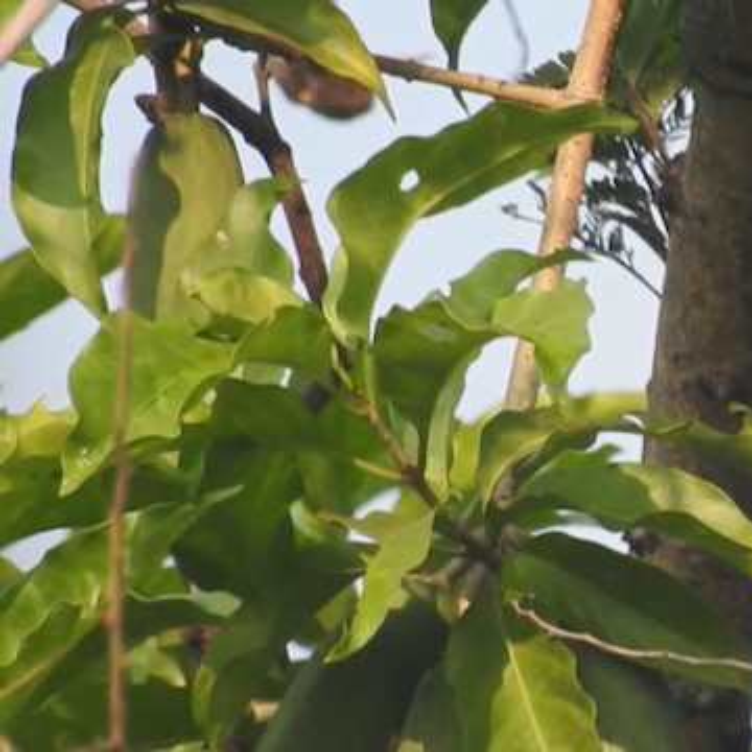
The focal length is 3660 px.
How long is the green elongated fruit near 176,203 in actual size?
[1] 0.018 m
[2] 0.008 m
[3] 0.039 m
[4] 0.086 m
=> [4] 0.086 m
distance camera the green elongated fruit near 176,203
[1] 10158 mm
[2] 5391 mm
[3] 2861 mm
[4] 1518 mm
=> [4] 1518 mm
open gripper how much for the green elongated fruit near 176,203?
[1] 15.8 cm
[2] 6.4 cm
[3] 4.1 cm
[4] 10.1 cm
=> [3] 4.1 cm
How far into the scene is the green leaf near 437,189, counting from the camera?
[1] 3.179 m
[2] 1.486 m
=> [2] 1.486 m
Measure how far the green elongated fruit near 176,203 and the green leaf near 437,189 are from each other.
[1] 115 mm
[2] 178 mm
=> [1] 115 mm
